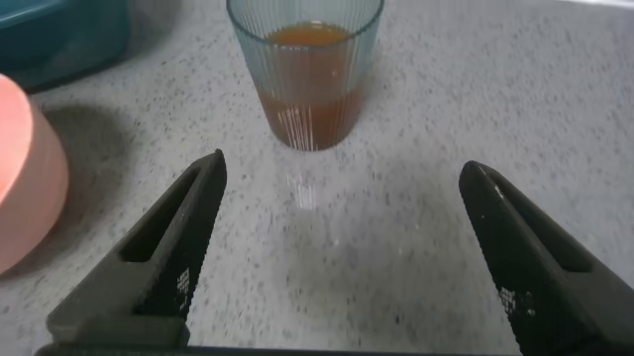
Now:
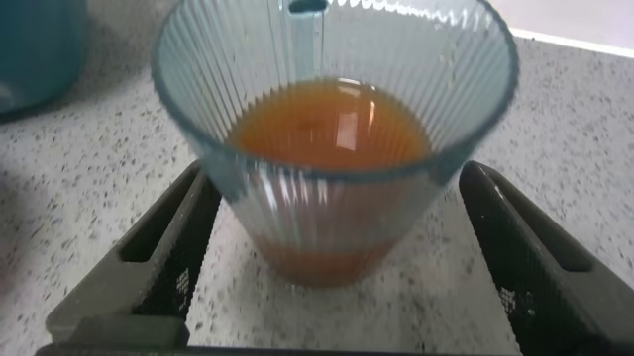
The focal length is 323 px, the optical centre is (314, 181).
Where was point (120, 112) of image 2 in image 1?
[164, 62]
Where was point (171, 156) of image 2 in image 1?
[207, 87]
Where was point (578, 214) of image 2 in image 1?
[470, 99]
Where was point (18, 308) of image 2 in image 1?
[136, 177]
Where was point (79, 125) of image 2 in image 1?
[138, 73]
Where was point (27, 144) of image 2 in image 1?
[107, 89]
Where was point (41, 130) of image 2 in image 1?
[112, 78]
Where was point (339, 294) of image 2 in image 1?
[324, 153]
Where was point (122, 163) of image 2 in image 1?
[175, 95]
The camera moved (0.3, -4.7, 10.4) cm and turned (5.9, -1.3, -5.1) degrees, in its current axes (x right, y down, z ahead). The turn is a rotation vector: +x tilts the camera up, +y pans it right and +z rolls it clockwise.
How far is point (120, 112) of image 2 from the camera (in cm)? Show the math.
Match in image 1: (164, 62)
Lens distortion: small
Without the rotation = (164, 62) rotated by (-5.9, 1.3, 5.1) degrees = (187, 88)
Parallax in x = 187 - 120 = 67 px
Pixels from centre = 187 - 314 = -127 px
Depth = (focal length * move right - pixels from centre * move ahead) / parallax = (323 * 0.3 - (-127) * 10.4) / 67 = (96.9 - (-1320.8)) / 67 = 1417.7 / 67 = 21.2 cm
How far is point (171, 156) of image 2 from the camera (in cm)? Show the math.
Match in image 1: (207, 87)
Lens distortion: small
Without the rotation = (207, 87) rotated by (-5.9, 1.3, 5.1) degrees = (225, 114)
Parallax in x = 225 - 171 = 54 px
Pixels from centre = 225 - 314 = -89 px
Depth = (focal length * move right - pixels from centre * move ahead) / parallax = (323 * 0.3 - (-89) * 10.4) / 54 = (96.9 - (-925.6)) / 54 = 1022.5 / 54 = 18.9 cm
